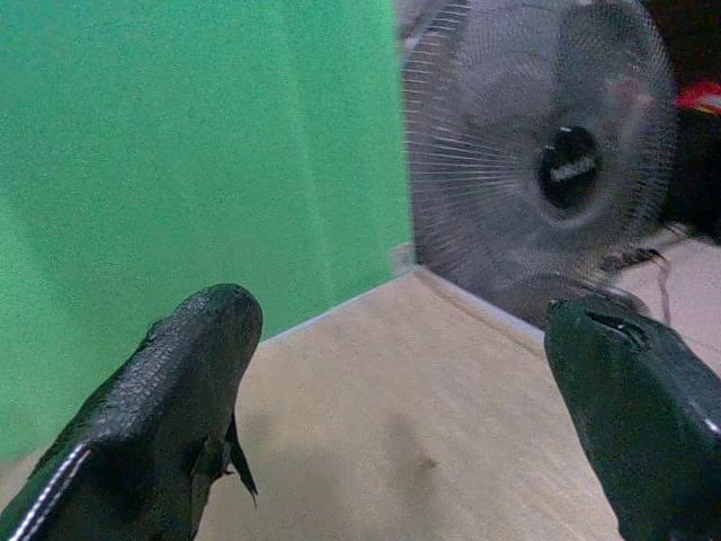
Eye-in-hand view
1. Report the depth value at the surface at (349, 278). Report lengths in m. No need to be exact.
0.39 m.
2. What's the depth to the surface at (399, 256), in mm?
407 mm.
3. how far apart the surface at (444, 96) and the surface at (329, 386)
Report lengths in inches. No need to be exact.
13 in.
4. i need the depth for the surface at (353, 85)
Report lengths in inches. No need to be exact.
13 in.
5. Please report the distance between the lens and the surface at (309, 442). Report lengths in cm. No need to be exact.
28 cm.
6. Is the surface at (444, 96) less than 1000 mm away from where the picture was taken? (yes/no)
Yes.
